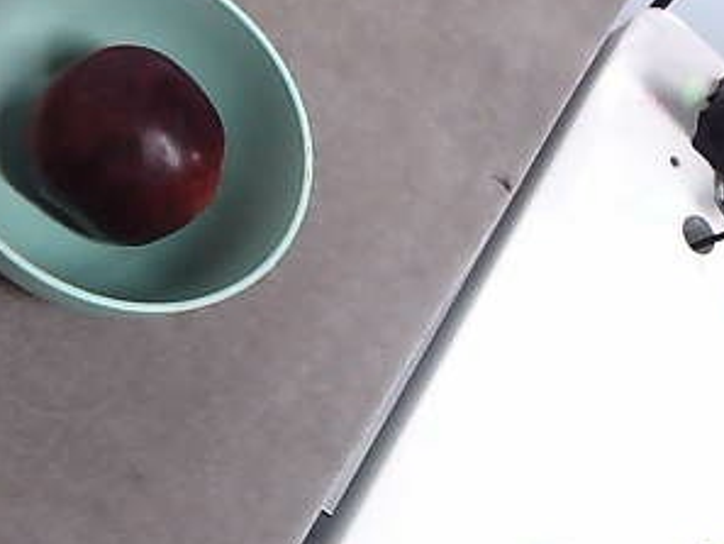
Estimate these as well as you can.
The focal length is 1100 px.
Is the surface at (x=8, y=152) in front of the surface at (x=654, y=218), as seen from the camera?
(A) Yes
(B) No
A
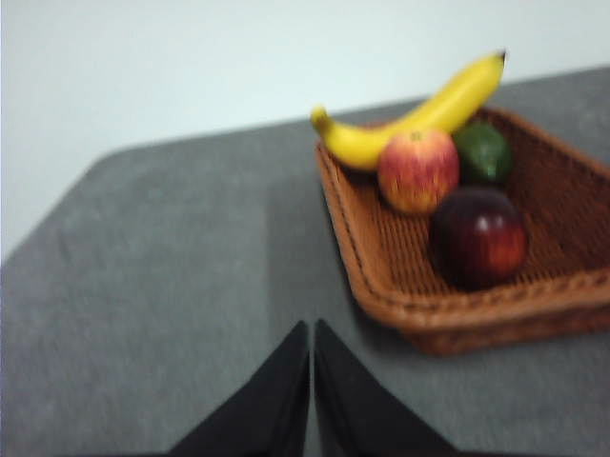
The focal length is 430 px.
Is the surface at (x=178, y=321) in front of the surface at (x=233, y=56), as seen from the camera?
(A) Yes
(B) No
A
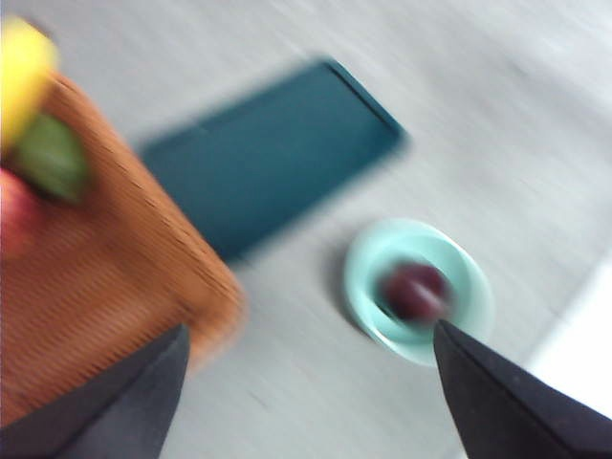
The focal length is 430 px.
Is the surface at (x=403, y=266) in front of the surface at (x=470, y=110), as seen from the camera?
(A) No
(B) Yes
B
